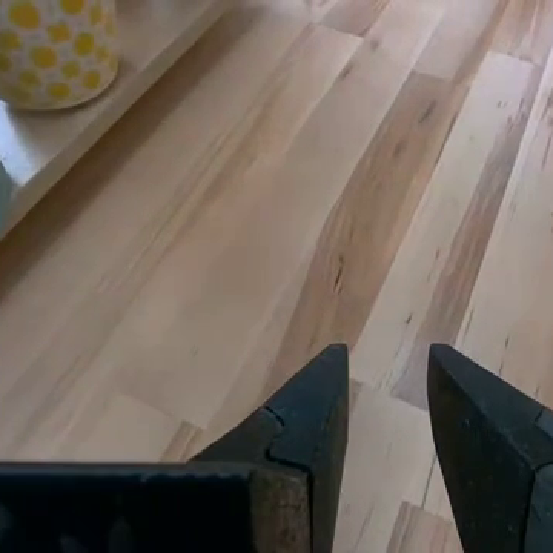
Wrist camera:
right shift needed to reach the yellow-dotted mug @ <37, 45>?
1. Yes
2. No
2
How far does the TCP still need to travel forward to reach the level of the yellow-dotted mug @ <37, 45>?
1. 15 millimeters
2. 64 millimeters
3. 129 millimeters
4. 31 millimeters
3
